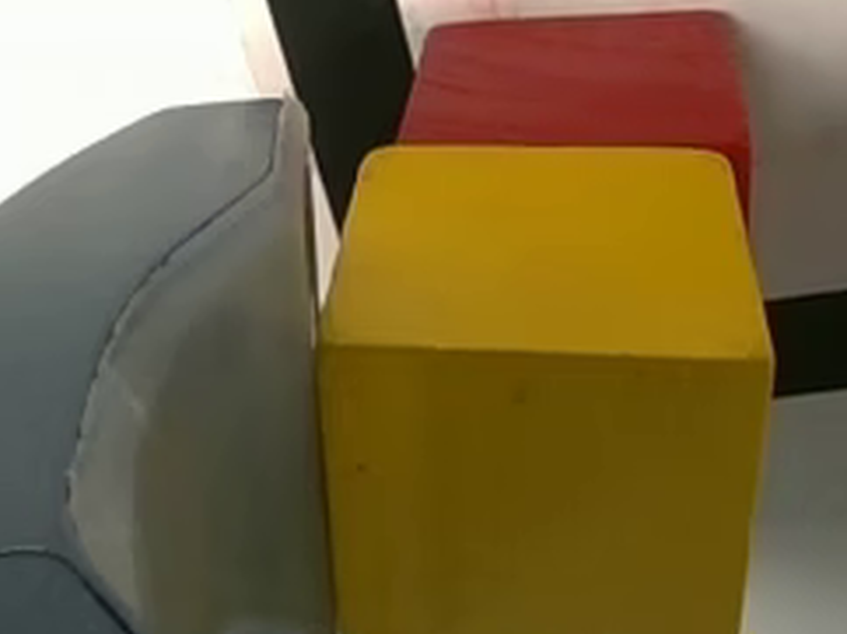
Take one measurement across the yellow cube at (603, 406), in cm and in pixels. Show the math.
Physical size ~ 3.9 cm
Endpoints: (320, 380), (766, 421)
Size in pixels = sqrt((766 - 320)**2 + (421 - 380)**2) = 448 px
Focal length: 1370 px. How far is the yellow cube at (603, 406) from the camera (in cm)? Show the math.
Distance from the camera = focal length * physical size / size in pixels = 1370 * 3.9 / 448 = 11.9 cm
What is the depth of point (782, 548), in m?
0.227
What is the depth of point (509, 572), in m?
0.130
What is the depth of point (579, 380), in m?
0.119
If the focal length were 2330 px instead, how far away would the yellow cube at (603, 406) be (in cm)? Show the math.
Distance from the camera = focal length * physical size / size in pixels = 2330 * 3.9 / 448 = 20.3 cm
